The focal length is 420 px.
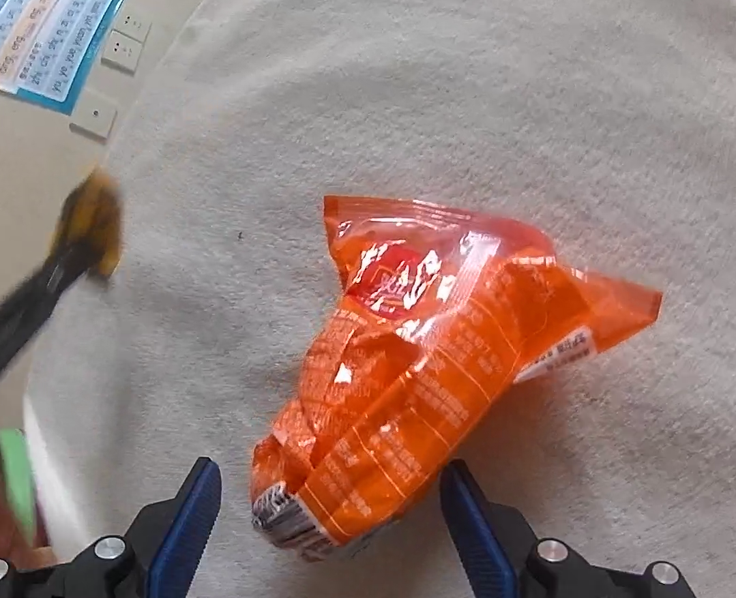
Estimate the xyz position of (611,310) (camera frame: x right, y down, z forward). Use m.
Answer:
(0.067, 0.001, 0.102)

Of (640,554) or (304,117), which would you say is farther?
(304,117)

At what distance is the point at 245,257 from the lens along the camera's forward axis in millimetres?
221

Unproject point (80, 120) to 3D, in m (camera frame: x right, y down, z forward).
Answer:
(-0.534, -0.373, 0.618)

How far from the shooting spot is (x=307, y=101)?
22.4 cm

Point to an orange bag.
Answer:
[423,381]

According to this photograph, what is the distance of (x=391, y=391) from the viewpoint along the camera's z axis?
0.100 metres

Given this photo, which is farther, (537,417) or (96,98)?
(96,98)

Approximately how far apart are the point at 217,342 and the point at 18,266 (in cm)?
59.0

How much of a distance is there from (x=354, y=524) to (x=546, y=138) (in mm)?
163

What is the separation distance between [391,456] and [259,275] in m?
0.144

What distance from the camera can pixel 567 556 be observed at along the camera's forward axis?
0.067 meters

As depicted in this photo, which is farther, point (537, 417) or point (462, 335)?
point (537, 417)

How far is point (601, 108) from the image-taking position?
0.150m

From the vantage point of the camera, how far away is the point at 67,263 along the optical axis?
173 millimetres

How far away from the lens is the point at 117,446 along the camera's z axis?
252 mm

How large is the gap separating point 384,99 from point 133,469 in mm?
281

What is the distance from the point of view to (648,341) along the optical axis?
0.424 feet
